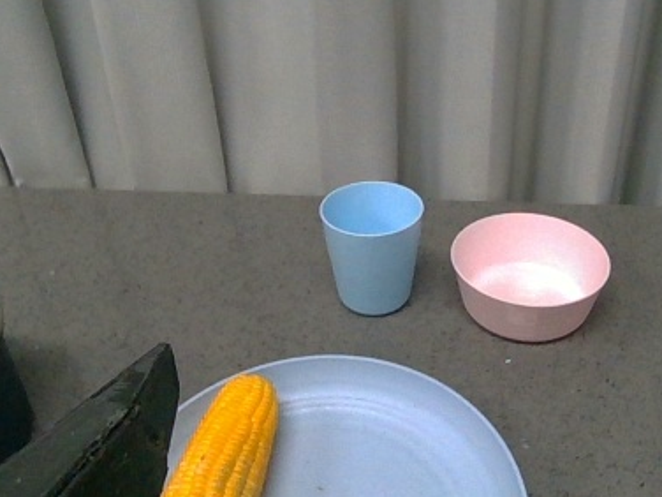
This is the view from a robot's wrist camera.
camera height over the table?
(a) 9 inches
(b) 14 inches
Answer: b
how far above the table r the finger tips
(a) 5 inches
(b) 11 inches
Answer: b
